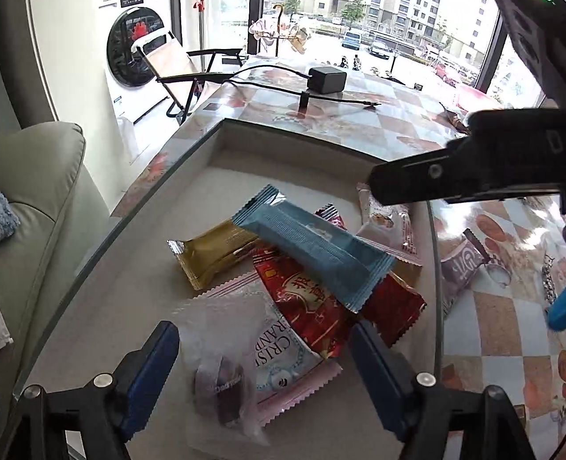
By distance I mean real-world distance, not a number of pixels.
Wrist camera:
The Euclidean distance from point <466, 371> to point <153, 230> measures 25.8 cm.
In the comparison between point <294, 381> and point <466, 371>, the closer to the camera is point <294, 381>.
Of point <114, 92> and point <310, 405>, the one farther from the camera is point <114, 92>.
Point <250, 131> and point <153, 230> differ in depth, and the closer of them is point <153, 230>.
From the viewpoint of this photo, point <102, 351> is 12.3 cm away.
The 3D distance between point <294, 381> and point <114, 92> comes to 145.6 cm.
